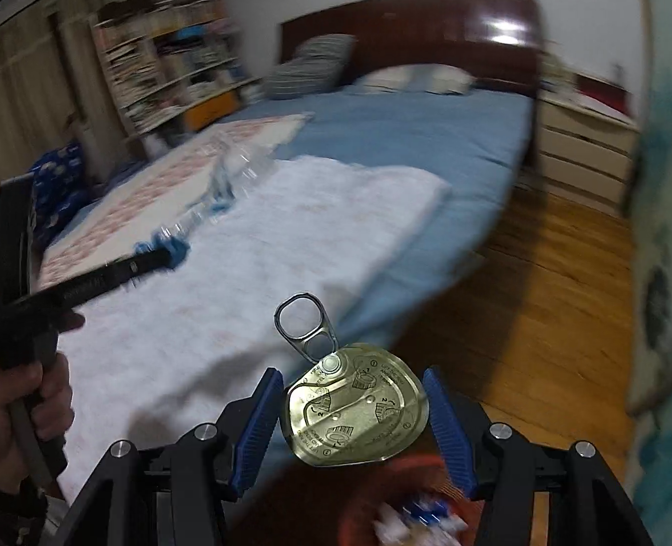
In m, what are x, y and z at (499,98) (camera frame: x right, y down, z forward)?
(0.704, -0.796, 1.058)

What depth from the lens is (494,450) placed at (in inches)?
2.45

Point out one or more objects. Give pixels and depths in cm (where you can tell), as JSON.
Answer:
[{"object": "pull ring", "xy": [303, 324]}, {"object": "dark headboard", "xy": [442, 30]}, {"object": "bed", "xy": [251, 264], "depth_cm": 47.7}, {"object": "gold can lid", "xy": [357, 412], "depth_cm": 10.0}, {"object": "wooden floor", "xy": [542, 283], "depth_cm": 89.3}]

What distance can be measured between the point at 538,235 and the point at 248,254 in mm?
1138

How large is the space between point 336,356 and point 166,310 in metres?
0.428

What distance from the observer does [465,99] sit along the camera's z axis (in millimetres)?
1048

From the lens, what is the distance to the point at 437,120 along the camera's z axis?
840 mm

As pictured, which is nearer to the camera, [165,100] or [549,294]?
[549,294]

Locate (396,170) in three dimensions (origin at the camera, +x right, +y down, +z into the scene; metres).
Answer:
(0.119, -0.209, 0.590)

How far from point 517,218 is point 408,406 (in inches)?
53.01

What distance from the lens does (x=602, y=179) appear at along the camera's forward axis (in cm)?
98.0

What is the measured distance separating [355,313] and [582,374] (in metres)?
0.773

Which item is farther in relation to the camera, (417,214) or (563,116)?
(563,116)

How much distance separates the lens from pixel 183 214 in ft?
2.093

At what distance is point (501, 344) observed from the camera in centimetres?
78.1

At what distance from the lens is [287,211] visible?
60.0cm

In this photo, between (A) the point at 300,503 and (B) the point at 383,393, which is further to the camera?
(A) the point at 300,503

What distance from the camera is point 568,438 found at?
1.730 feet
